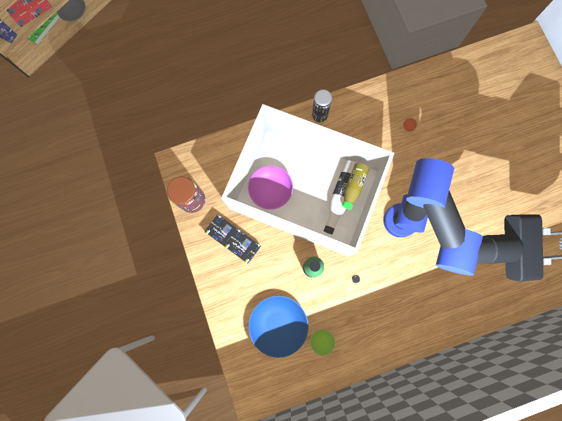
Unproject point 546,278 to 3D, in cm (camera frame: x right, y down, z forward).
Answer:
(80.7, 20.8, 123.2)

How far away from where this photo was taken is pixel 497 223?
4.150 ft

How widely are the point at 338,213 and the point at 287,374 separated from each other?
50.1cm

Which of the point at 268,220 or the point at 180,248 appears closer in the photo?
the point at 268,220

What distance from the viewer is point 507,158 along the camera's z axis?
1.302 metres

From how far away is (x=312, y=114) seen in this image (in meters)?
1.312

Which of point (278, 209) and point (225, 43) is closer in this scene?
point (278, 209)

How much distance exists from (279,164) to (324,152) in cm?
15.1

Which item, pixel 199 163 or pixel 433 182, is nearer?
pixel 433 182

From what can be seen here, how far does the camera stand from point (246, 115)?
7.656ft

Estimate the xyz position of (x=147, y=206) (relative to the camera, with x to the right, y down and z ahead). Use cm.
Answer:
(-74.2, -2.1, 225.0)

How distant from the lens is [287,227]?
1.162 m

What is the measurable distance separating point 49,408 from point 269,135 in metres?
1.855

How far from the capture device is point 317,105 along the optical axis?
47.93 inches

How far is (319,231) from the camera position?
4.162 feet

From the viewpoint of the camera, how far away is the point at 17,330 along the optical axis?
7.037ft

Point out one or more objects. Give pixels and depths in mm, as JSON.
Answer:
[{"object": "box", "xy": [232, 238], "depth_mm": 1238}, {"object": "bottle", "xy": [355, 184], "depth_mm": 1188}, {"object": "bowl", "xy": [278, 326], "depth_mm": 1219}]

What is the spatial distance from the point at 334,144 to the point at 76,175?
1688mm
